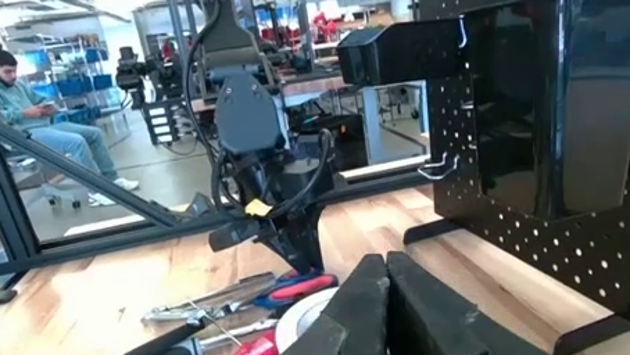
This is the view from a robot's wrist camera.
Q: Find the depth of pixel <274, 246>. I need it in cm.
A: 48.9 centimeters.
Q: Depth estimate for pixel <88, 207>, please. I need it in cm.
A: 360.1 centimeters.
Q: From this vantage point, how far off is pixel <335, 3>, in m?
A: 4.325 meters.
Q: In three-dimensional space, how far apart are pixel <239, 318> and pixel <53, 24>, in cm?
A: 458.4 centimeters.
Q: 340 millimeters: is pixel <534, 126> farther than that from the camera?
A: No.
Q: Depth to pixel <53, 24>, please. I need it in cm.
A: 416.8 centimeters.
